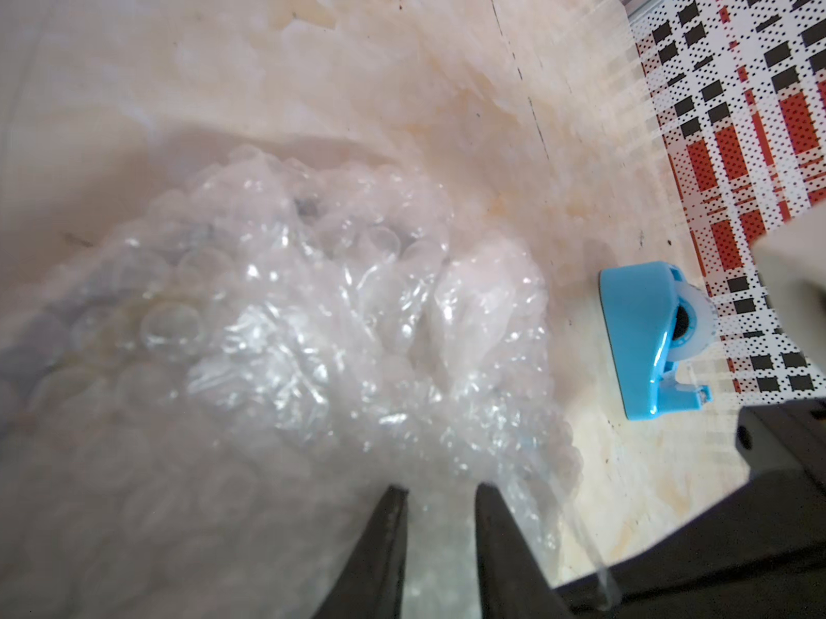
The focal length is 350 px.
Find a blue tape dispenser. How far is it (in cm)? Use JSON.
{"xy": [633, 342], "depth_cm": 23.2}
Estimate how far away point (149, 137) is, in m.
0.085
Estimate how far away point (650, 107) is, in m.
0.444
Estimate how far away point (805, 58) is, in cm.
43.9
